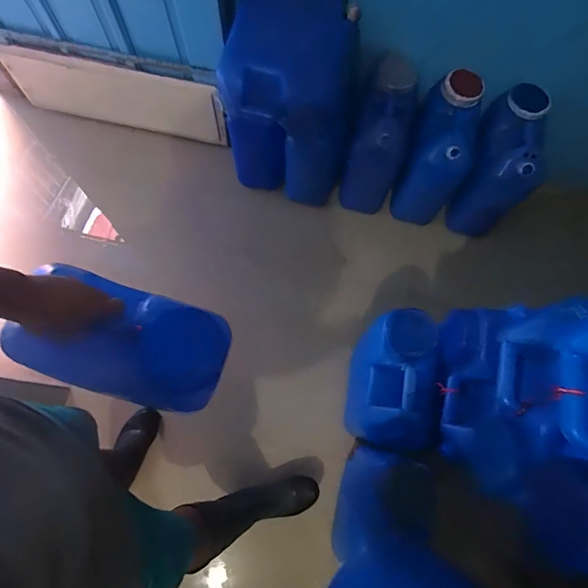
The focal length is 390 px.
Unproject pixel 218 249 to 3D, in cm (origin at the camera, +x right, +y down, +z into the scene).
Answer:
(-31.3, -18.6, 163.2)

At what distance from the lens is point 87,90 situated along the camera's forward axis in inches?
55.80

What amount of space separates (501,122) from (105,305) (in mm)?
1296

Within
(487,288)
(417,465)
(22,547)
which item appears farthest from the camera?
(487,288)

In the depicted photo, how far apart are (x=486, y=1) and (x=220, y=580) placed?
73.93 inches

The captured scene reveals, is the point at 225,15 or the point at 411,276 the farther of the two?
the point at 411,276

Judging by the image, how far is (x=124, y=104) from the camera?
57.11 inches

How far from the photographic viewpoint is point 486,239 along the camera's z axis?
1.462m

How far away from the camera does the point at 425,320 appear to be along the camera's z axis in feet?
2.997

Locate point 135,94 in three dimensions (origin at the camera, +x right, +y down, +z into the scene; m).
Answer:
(-0.563, -0.711, 1.394)

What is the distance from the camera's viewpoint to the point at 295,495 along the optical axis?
42.88 inches

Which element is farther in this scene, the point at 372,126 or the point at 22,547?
the point at 372,126

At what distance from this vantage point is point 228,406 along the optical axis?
1.278 m

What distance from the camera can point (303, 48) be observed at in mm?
1070

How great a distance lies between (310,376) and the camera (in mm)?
1282

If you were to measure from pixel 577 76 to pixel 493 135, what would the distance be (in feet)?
1.130

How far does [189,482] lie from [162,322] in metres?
0.797

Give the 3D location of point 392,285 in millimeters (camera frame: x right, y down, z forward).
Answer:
(403, -35, 1605)

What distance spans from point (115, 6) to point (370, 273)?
113.4 cm

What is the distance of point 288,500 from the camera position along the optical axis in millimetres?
1084

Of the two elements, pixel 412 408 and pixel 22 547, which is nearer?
pixel 22 547

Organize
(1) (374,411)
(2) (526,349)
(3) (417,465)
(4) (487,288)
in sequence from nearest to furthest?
(2) (526,349), (3) (417,465), (1) (374,411), (4) (487,288)

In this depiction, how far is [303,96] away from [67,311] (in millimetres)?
926
